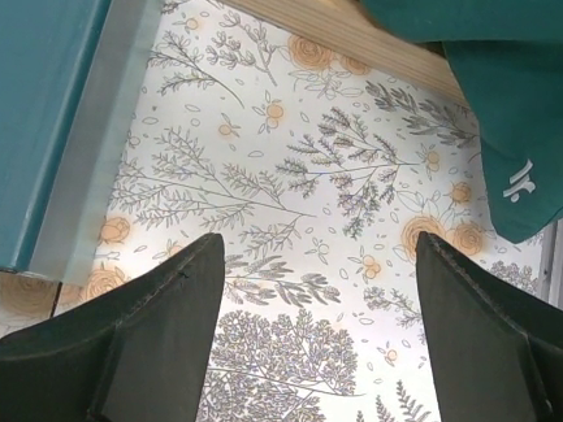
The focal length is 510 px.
- Work out how far the surface at (379, 368) is from the camera's viewpoint. Tell me briefly.
- The surface at (379, 368) sits about 14.9 inches away.
- Verify: the surface at (463, 121) has smaller depth from the camera than the surface at (285, 286). Answer yes or no.
- No
- Need depth of the surface at (420, 208) from the camera. Tell me briefly.
- Maybe 16.1 inches.
